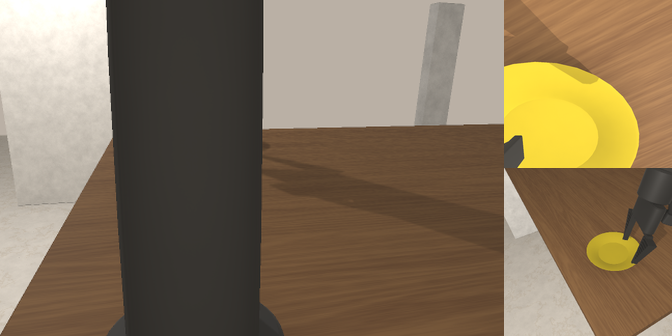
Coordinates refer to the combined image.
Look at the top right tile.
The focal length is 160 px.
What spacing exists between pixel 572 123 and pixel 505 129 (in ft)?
0.187

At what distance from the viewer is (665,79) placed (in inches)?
5.46

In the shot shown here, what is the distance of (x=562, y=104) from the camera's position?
0.452 feet

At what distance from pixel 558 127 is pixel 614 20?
99 millimetres

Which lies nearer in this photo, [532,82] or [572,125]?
[532,82]

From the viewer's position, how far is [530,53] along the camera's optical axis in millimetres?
123

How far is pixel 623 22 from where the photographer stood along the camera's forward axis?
11.8 centimetres

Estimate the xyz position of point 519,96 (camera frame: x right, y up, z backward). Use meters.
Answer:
(-0.052, -0.009, -0.128)

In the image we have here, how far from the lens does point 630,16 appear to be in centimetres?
11.6

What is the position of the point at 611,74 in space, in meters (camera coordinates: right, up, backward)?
(0.019, 0.008, -0.134)

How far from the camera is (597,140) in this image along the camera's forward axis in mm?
156

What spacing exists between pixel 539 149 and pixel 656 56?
0.434 feet

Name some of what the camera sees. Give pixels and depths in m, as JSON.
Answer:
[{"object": "plate", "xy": [558, 117], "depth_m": 0.143}]

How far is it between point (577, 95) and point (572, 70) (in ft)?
0.080

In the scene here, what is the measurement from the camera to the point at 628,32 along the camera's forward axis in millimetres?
121

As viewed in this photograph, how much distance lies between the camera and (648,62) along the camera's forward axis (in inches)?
5.17

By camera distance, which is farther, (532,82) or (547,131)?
(547,131)
